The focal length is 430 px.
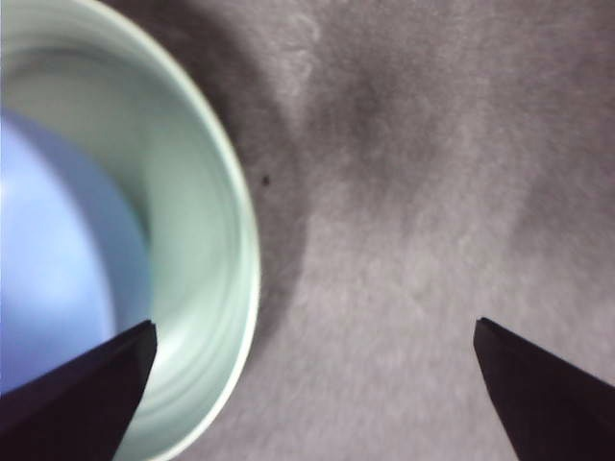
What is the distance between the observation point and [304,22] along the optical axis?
0.155 meters

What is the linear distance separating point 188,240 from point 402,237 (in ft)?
0.285

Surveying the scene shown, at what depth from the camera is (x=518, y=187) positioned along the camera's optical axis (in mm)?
151

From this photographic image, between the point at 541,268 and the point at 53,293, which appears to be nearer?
the point at 541,268

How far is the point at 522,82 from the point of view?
0.474ft

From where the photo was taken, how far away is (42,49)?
0.176 meters

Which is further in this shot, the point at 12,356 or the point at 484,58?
the point at 12,356

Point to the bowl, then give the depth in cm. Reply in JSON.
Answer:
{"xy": [48, 250], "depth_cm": 18.6}

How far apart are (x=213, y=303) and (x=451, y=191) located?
105 millimetres

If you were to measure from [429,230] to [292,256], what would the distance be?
0.176 feet

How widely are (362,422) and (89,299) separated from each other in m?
0.127

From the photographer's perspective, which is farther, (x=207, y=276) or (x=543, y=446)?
(x=207, y=276)

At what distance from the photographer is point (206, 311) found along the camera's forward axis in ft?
0.603

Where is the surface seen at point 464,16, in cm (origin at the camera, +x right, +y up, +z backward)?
(5.0, 7.1, -14.5)

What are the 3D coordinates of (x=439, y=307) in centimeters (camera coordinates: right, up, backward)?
(4.7, -3.0, -16.5)

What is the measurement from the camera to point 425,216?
159 mm

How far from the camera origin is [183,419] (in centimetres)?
18.0

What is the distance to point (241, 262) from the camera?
0.166 meters
